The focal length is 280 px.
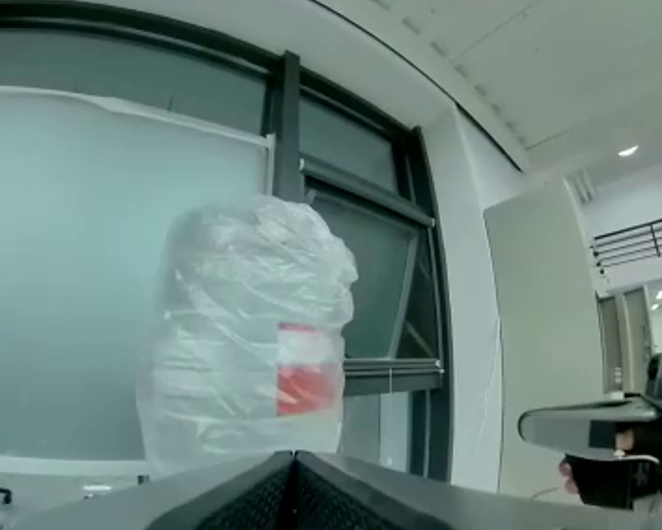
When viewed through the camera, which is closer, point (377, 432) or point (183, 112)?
point (183, 112)

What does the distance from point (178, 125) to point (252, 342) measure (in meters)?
1.032

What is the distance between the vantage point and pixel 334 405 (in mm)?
312

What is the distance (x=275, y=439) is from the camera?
0.239 metres

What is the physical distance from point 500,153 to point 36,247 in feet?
9.155

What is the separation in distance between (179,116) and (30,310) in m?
0.851

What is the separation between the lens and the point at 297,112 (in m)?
1.183

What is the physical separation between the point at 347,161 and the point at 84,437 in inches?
65.85

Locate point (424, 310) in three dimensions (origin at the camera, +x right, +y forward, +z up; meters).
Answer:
(0.494, 1.458, -0.231)

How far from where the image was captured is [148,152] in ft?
2.768

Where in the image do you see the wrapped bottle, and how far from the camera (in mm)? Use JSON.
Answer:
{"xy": [248, 336], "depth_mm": 261}

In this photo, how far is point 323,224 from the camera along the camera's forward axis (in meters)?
0.368

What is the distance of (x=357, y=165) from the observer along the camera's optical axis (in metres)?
1.610

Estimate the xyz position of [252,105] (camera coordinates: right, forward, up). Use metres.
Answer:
(-0.363, 1.299, 0.800)

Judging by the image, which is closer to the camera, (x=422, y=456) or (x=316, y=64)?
(x=422, y=456)

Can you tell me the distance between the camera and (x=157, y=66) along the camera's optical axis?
1.045 metres

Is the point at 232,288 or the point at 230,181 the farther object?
the point at 230,181

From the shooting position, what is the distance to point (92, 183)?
0.705m
